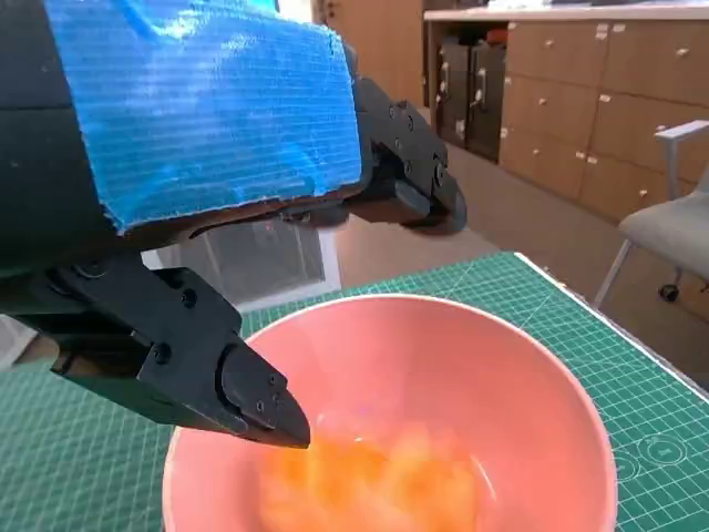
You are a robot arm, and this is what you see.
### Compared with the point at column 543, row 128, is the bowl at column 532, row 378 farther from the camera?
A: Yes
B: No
B

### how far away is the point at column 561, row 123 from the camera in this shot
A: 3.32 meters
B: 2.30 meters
B

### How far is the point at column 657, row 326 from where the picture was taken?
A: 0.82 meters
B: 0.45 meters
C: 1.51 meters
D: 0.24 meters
C

